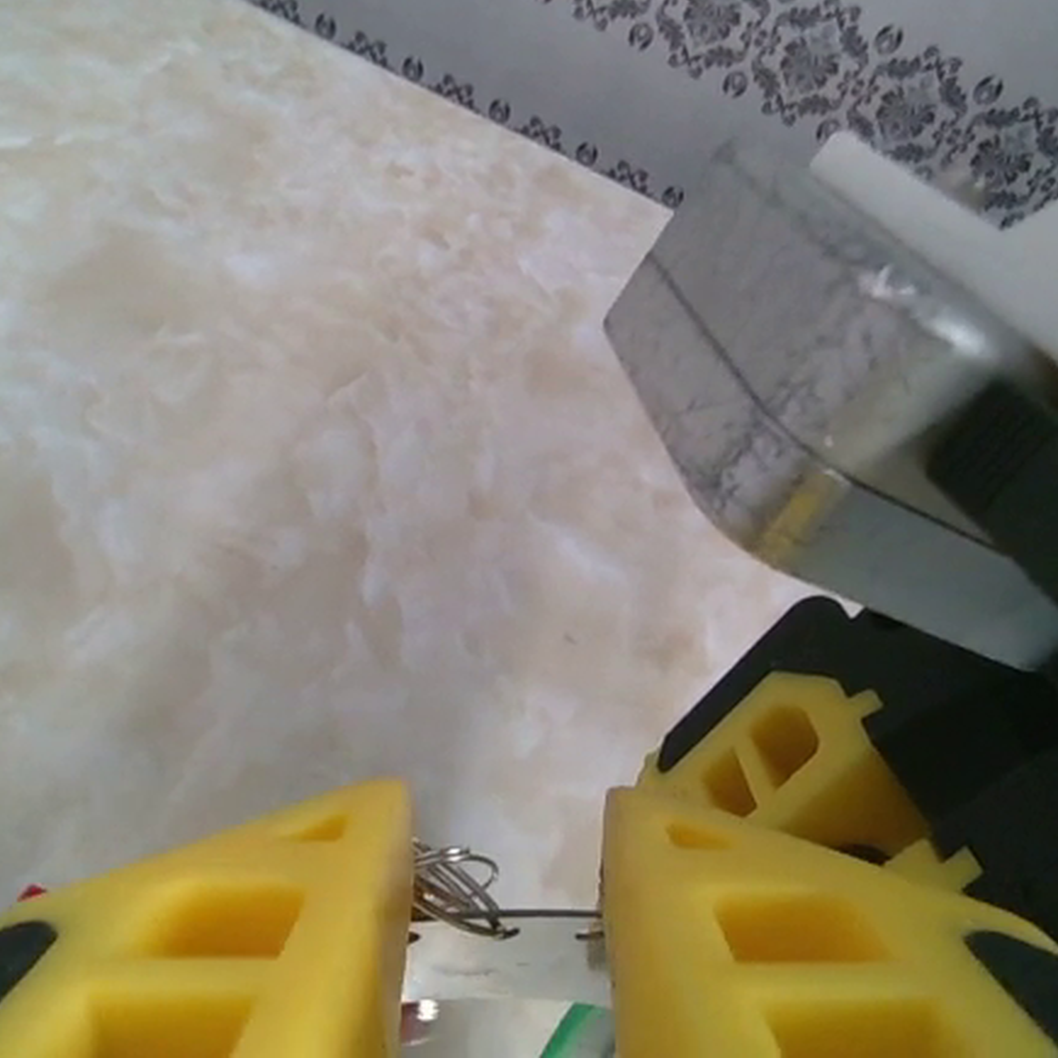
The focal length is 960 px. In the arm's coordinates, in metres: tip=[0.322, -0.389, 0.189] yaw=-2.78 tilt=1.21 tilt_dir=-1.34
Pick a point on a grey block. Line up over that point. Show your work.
Grey block: at (811, 412)
Spot straight below the gripper: below the picture
Gap right in the picture ≈ 0.006 m
Gap up in the picture ≈ 0.013 m
Picture right, in the arm's axes = (cos(yaw), sin(yaw)) = (cos(-2.78), sin(-2.78)) = (-0.935, -0.354)
Picture up, in the arm's axes = (-sin(yaw), cos(yaw)) = (0.354, -0.935)
Move = gap right * picture right + gap up * picture up = 0.006 * (-0.935, -0.354) + 0.013 * (0.354, -0.935) = (-0.001, -0.014) m
Target = tip + move = (0.322, -0.389) + (-0.001, -0.014) = (0.321, -0.403) m
Distance to move = sqrt((-0.001)^2 + (-0.014)^2) = 0.014 m
Already lined up (within 0.02 m)? 0.014 < 0.02, so yes
